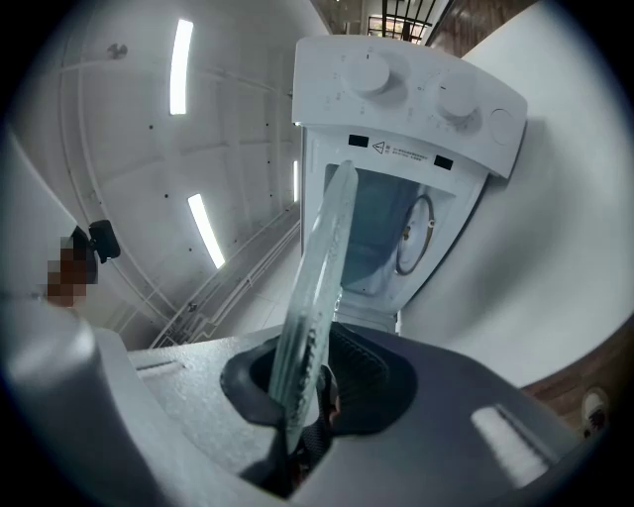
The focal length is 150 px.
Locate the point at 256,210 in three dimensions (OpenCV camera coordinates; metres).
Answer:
(-1.661, -1.026, 3.555)

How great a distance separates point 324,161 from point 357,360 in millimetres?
196

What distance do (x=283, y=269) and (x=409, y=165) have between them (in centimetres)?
348.5

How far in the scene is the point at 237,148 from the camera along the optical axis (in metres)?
2.428

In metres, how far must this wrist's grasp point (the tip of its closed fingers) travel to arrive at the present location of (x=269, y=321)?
2.902

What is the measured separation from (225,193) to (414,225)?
3.262m

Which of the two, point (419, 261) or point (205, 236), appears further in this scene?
point (205, 236)

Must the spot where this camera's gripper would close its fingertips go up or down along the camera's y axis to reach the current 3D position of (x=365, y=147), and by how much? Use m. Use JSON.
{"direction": "up", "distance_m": 0.171}

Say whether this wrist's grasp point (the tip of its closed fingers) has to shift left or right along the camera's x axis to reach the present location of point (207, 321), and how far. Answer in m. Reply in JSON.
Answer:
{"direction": "left", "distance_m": 1.855}

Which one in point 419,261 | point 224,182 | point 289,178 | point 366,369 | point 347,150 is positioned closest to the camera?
point 366,369

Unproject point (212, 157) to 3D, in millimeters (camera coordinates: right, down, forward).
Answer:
(-1897, -1616, 2020)

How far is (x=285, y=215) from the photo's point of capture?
4461 millimetres

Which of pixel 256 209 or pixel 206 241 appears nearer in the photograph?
pixel 206 241

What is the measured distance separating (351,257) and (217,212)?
300.9 cm

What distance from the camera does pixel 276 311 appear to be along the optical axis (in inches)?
106.37

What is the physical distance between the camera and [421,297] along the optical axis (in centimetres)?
24.5

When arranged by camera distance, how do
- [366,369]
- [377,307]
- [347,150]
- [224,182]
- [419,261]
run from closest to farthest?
[366,369]
[347,150]
[419,261]
[377,307]
[224,182]

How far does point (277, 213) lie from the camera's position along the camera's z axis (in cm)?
447.1

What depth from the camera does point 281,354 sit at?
0.227ft

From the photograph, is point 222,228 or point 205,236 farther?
point 222,228

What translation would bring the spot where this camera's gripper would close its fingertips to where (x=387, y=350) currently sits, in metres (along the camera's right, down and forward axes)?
(0.040, -0.003, -0.043)

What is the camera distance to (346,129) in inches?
5.45

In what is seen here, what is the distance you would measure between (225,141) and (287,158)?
209.8cm

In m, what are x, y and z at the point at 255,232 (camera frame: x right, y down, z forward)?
(-1.736, -0.487, 3.706)

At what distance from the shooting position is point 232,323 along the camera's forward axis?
2.423 metres

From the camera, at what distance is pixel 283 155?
12.251 ft

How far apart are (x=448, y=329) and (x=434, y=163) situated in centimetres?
21.2
